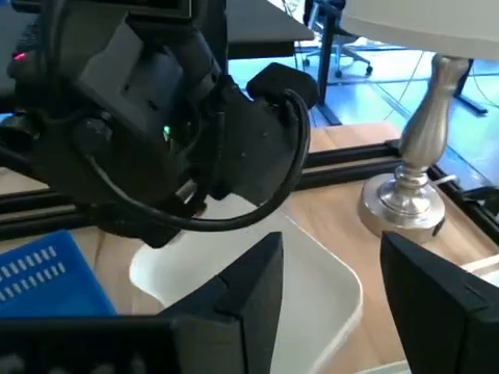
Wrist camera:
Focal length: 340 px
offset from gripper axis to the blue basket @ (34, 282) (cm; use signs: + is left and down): 30.8, 17.3
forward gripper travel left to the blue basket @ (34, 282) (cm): 21.5
